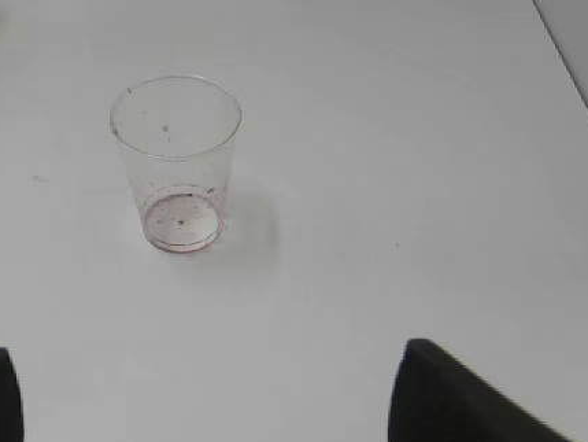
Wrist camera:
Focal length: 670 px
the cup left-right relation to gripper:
Left
